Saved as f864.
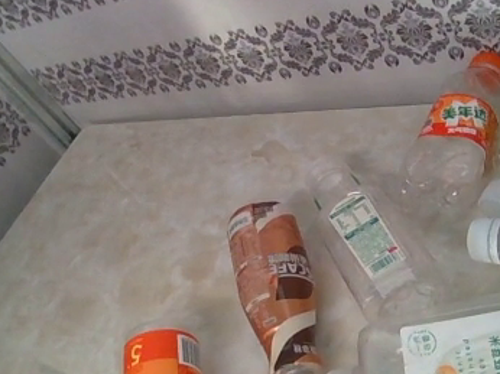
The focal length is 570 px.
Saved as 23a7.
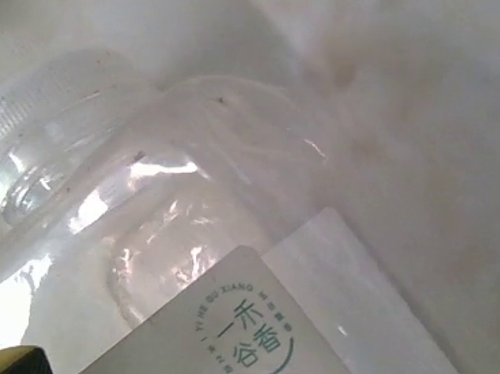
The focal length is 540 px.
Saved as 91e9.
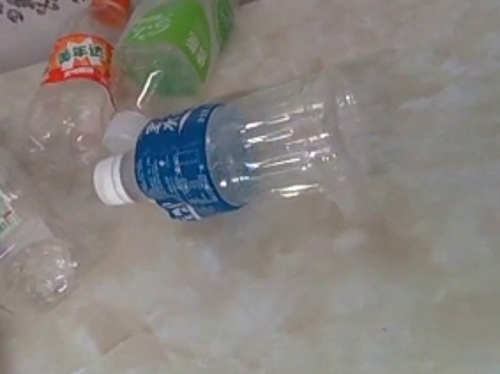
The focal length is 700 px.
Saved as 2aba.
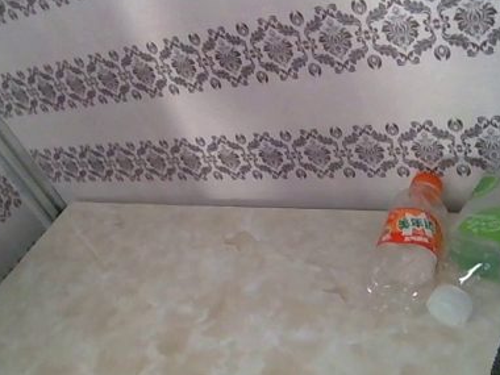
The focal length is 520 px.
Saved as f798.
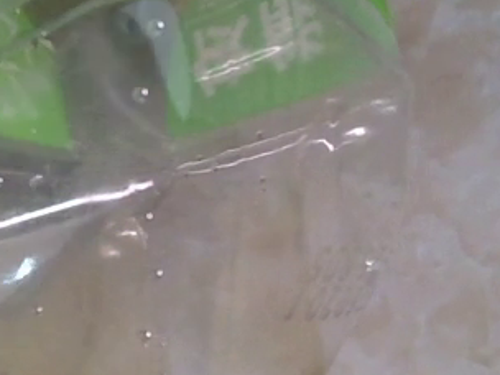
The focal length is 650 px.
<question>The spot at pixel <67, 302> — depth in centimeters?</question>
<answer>6.4</answer>
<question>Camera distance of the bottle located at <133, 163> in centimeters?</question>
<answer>6.1</answer>
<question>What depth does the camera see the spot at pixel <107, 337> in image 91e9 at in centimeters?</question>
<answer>40.0</answer>
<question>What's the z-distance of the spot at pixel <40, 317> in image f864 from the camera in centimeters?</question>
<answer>60.2</answer>
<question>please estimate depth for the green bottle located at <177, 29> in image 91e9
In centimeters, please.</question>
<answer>44.2</answer>
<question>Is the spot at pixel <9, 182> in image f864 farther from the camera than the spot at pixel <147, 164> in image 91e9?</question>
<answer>Yes</answer>
